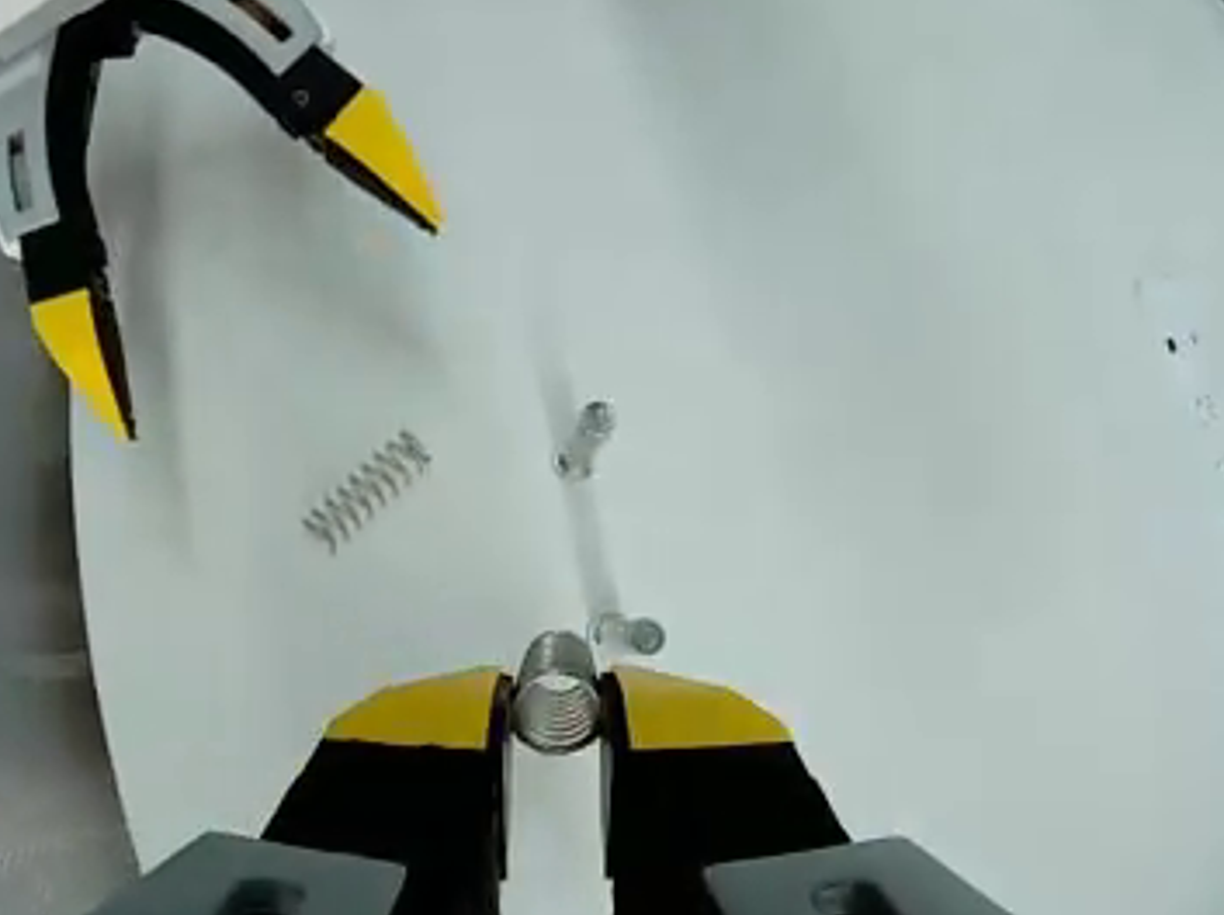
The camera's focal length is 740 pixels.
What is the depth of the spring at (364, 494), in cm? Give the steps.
True size ≈ 5.4 cm
Edge pixels: (316, 539), (420, 442)
Apparent size = √((420 − 316)² + (539 − 442)²) = 142 px
Distance from the camera = focal length × true size ÷ apparent size = 740 × 5.4 ÷ 142 = 28.1 cm
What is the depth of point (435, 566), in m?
0.257
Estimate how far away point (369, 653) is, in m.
0.243
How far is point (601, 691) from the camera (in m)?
0.114
